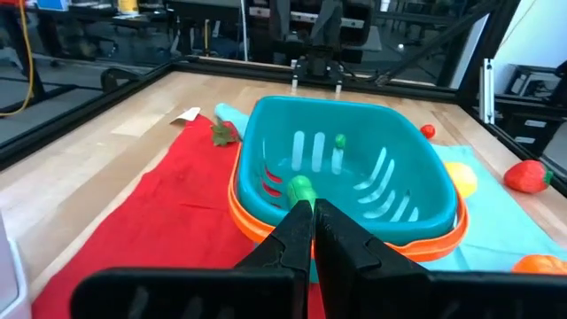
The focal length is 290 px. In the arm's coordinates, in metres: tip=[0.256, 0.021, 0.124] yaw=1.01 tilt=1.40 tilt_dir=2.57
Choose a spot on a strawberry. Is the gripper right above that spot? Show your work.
Strawberry: pixel (528, 176)
Going straight down, the gripper lands: below the picture
Gap right in the picture ≈ 0.316 m
Gap up in the picture ≈ 0.229 m
Picture right, in the arm's axes = (cos(yaw), sin(yaw)) = (cos(1.01), sin(1.01)) = (0.532, 0.847)
Picture up, in the arm's axes = (-sin(yaw), cos(yaw)) = (-0.847, 0.532)
Move = gap right × picture right + gap up × picture up = 0.316 × (0.532, 0.847) + 0.229 × (-0.847, 0.532) = (-0.026, 0.389) m
Target = tip + move = (0.256, 0.021) + (-0.026, 0.389) = (0.230, 0.410) m
Length of the move = √((-0.026)² + 0.389²) = 0.390 m
Lined up (within 0.02 m)? 0.390 ≥ 0.02, so no
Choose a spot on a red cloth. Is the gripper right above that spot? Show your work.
Red cloth: pixel (170, 229)
Going straight down, the gripper lands: below the picture
Gap right in the picture ≈ -0.108 m
Gap up in the picture ≈ 0.115 m
Picture right, in the arm's axes = (cos(yaw), sin(yaw)) = (cos(1.01), sin(1.01)) = (0.532, 0.847)
Picture up, in the arm's axes = (-sin(yaw), cos(yaw)) = (-0.847, 0.532)
Move = gap right × picture right + gap up × picture up = -0.108 × (0.532, 0.847) + 0.115 × (-0.847, 0.532) = (-0.155, -0.030) m
Target = tip + move = (0.256, 0.021) + (-0.155, -0.030) = (0.101, -0.009) m
Length of the move = √((-0.155)² + (-0.030)²) = 0.158 m
Lined up (within 0.02 m)? 0.158 ≥ 0.02, so no
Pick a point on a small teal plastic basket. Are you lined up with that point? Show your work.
Small teal plastic basket: pixel (378, 175)
Going straight down, the gripper lands: below the picture
Gap right in the picture ≈ 0.108 m
Gap up in the picture ≈ 0.202 m
Picture right, in the arm's axes = (cos(yaw), sin(yaw)) = (cos(1.01), sin(1.01)) = (0.532, 0.847)
Picture up, in the arm's axes = (-sin(yaw), cos(yaw)) = (-0.847, 0.532)
Move = gap right × picture right + gap up × picture up = 0.108 × (0.532, 0.847) + 0.202 × (-0.847, 0.532) = (-0.114, 0.199) m
Target = tip + move = (0.256, 0.021) + (-0.114, 0.199) = (0.142, 0.220) m
Length of the move = √((-0.114)² + 0.199²) = 0.229 m
Lined up (within 0.02 m)? 0.229 ≥ 0.02, so no
